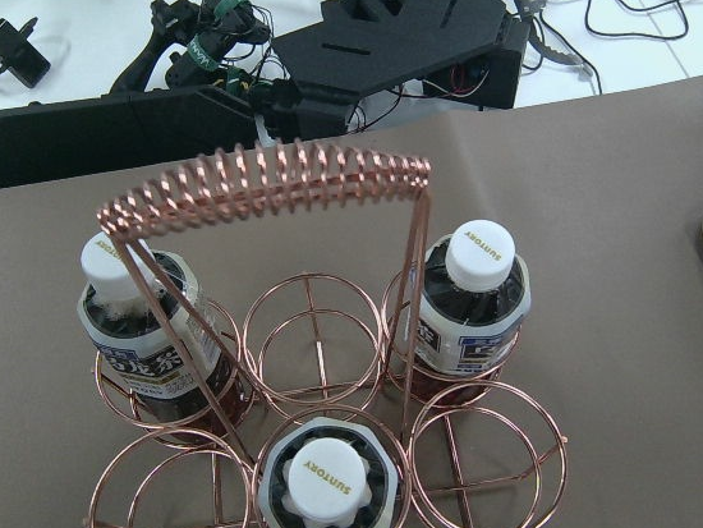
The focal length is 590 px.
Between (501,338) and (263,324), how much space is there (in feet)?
0.795

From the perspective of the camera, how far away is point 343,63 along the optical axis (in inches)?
23.46

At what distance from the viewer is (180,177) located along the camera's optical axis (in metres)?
0.159

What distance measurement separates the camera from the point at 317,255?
0.525 metres

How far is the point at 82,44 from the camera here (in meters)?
0.803

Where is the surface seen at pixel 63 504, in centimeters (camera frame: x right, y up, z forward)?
(-20.9, -17.4, 42.7)

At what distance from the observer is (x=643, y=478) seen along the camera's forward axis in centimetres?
42.5

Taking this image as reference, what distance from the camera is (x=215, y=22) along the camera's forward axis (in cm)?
66.9

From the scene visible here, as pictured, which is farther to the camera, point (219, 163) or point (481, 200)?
point (481, 200)

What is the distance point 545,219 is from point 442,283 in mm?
273

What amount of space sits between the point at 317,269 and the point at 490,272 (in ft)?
0.867

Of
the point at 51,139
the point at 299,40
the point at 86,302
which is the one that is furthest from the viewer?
the point at 299,40

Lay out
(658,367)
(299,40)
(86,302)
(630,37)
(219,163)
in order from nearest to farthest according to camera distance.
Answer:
(219,163), (86,302), (658,367), (299,40), (630,37)

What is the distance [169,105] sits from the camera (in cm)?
55.9

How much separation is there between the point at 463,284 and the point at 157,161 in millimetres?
438

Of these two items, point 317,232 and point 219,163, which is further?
point 317,232

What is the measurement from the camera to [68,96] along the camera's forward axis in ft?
2.493

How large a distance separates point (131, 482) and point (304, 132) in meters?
0.355

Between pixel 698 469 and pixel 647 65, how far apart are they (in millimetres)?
538

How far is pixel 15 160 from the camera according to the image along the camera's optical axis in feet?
1.931

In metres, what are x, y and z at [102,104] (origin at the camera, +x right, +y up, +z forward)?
(-0.226, 0.145, 0.549)

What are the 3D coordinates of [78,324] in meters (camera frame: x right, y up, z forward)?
(-0.227, -0.050, 0.497)

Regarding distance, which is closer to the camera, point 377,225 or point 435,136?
point 377,225
